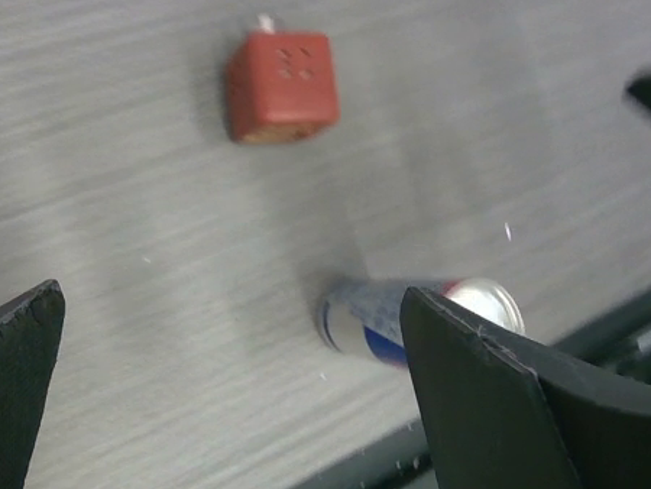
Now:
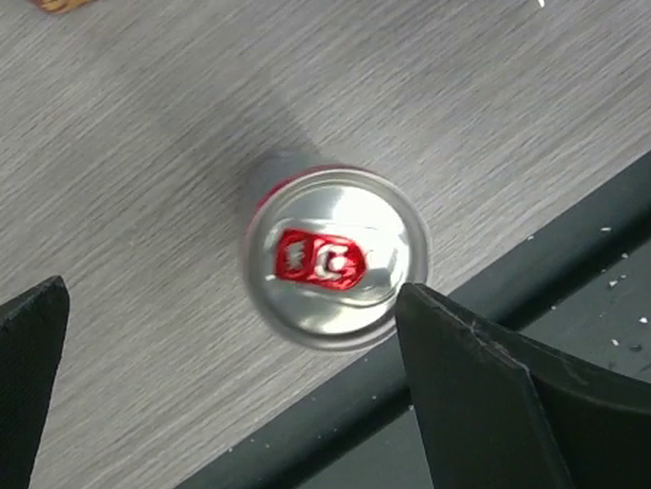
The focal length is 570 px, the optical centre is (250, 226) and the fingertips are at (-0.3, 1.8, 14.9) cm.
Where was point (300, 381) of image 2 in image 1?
[324, 454]
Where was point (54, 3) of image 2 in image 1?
[255, 137]
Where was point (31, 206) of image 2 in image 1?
[171, 266]
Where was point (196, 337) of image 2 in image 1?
[261, 401]
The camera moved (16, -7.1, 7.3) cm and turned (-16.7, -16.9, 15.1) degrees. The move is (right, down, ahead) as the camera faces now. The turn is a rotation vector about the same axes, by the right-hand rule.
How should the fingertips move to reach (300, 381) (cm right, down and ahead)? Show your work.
Match in image 1: (324, 454)
Lens distortion: small
With the camera's turn undone = (324, 454) rotated by (16.7, 16.9, -15.1) degrees = (534, 240)
Parallax in x = 534 - 300 = 234 px
Pixels from centre = 534 - 250 = 284 px
Depth = (focal length × move right - pixels from centre × move ahead) / parallax = (570 × 16 - 284 × 7.3) / 234 = (9120 - 2073.2) / 234 = 7046.8 / 234 = 30.1 cm
Right of the camera = (x - centre x) × depth / focal length = (300 - 250) × 30.1 / 570 = 2.6 cm
Down from the camera = (y - centre y) × depth / focal length = (381 - 226) × 30.1 / 570 = 8.2 cm
From the fingertips = (right, down, depth) - fingertips = (2.6, 8.2, 30.1) - (-0.3, 1.8, 14.9) = (2.9, 6.4, 15.2) cm
Between the fingers? no
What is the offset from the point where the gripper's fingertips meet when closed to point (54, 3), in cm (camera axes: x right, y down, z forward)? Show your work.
Match in image 1: (255, 137)
Lens distortion: small
With the camera's turn undone = (255, 137) rotated by (16.7, 16.9, -15.1) degrees = (385, -76)
Parallax in x = 385 - 54 = 331 px
Pixels from centre = 385 - 250 = 135 px
Depth = (focal length × move right - pixels from centre × move ahead) / parallax = (570 × 16 - 135 × 7.3) / 331 = (9120 - 985.5) / 331 = 8134.5 / 331 = 24.6 cm
Right of the camera = (x - centre x) × depth / focal length = (54 - 250) × 24.6 / 570 = -8.5 cm
Down from the camera = (y - centre y) × depth / focal length = (3 - 226) × 24.6 / 570 = -9.6 cm
From the fingertips = (right, down, depth) - fingertips = (-8.5, -9.6, 24.6) - (-0.3, 1.8, 14.9) = (-8.2, -11.4, 9.7) cm
Between the fingers? no
